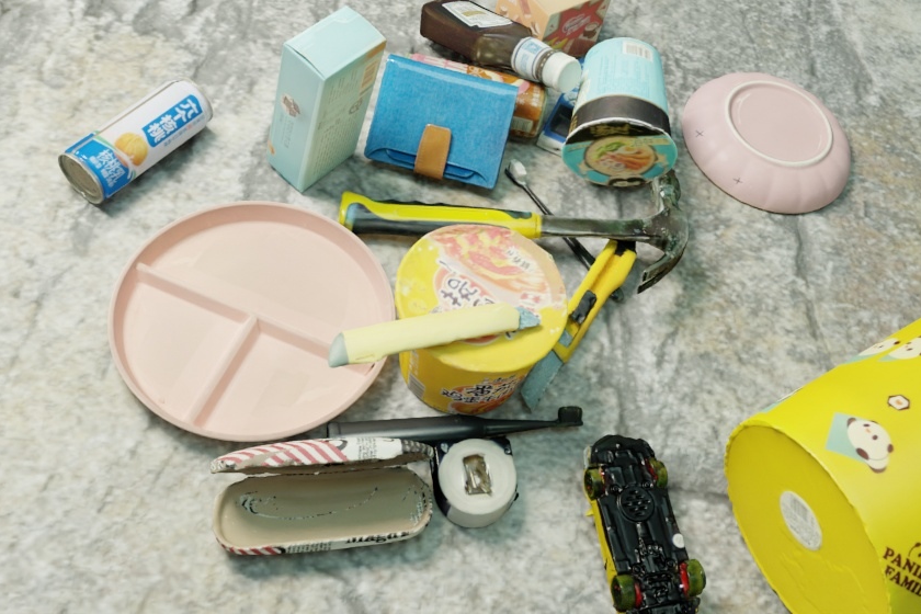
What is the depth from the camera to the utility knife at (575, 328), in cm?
90.4
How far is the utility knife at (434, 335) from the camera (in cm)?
74.5
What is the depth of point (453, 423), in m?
0.805
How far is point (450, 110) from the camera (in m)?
0.950
